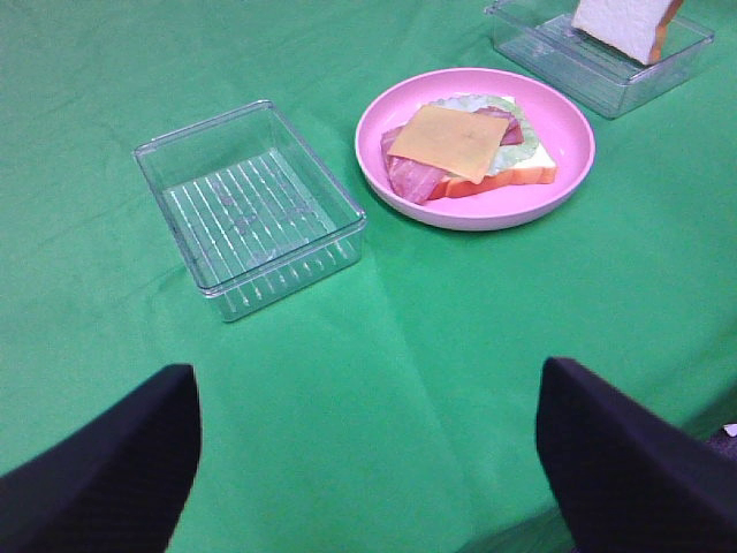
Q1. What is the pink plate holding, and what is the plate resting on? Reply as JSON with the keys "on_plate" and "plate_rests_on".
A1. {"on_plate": "open-faced sandwich", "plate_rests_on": "green cloth"}

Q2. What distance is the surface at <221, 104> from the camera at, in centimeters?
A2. approx. 61.9 centimeters

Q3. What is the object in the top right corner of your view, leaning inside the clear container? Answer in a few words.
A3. A slice of white bread

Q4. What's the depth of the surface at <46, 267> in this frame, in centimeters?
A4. approx. 47.8 centimeters

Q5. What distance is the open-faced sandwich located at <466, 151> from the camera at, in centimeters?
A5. approx. 49.8 centimeters

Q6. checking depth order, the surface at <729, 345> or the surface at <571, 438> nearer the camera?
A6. the surface at <571, 438>

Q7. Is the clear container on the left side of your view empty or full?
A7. The clear container on the left is empty.

